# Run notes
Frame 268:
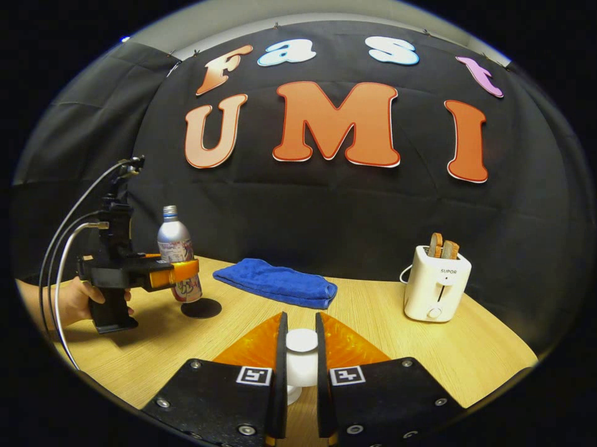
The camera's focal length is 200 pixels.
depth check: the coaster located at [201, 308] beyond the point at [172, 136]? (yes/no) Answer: No.
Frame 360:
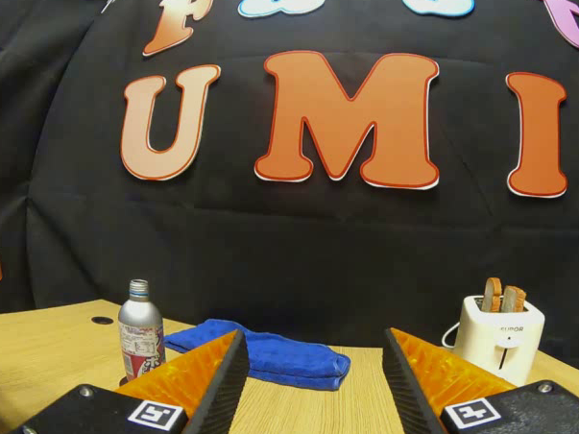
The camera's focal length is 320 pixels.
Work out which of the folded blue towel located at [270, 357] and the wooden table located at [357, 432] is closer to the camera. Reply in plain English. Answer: Of the folded blue towel located at [270, 357] and the wooden table located at [357, 432], the one in front from the camera's view is the wooden table.
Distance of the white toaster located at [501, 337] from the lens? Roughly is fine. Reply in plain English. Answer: The distance from the camera to the white toaster located at [501, 337] comes out to 35 cm.
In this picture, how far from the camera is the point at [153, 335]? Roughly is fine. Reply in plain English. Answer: The depth at the point at [153, 335] is 36 cm.
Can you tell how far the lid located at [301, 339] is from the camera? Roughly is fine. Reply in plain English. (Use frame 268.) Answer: The range from the camera to the lid located at [301, 339] is 11 cm.
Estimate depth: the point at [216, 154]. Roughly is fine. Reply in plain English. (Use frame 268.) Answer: From where the picture was taken, the point at [216, 154] is about 69 cm away.
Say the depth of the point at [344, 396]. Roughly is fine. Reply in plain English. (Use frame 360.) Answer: The range from the camera to the point at [344, 396] is 45 cm.
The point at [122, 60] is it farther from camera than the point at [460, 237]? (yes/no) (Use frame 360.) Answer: Yes.
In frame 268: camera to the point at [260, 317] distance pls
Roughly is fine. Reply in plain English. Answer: The distance between the lens and the point at [260, 317] is 41 cm.
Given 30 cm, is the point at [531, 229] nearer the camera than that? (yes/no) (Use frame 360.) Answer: No.
